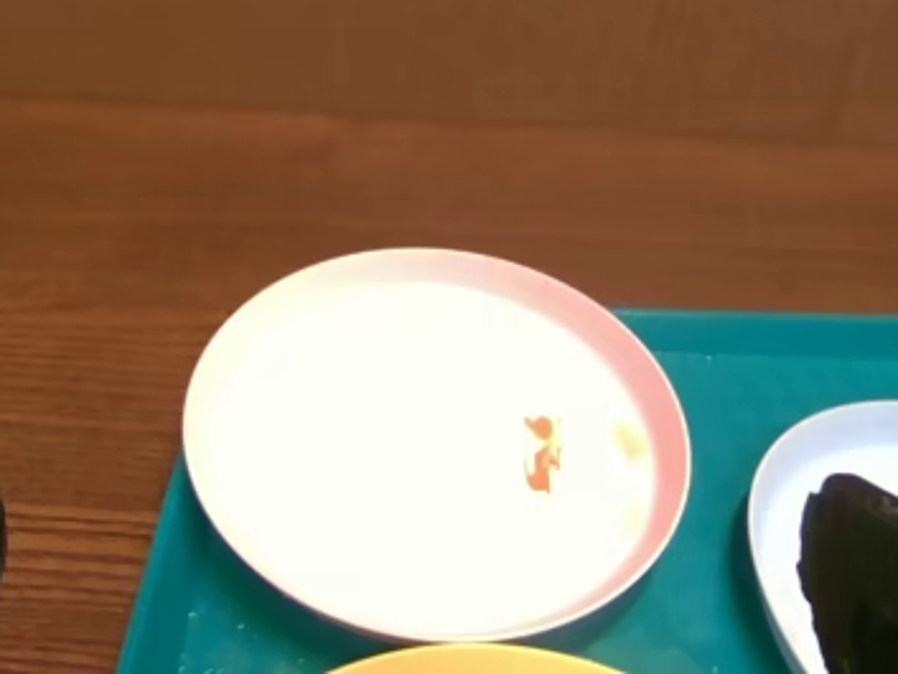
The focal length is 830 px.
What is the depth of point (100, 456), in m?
0.320
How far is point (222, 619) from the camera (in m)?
0.260
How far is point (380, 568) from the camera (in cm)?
27.6
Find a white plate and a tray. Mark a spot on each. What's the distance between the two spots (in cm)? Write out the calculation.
White plate: at (387, 372), depth ≈ 35.1 cm
Tray: at (761, 370), depth ≈ 38.3 cm
Offset in the image plane ≈ 17.3 cm
Depth offset = 38.3 − 35.1 = 3.2 cm
Total distance = √(offset in the image plane² + depth offset²) = √(17.3² + 3.2²) = 17.6 cm
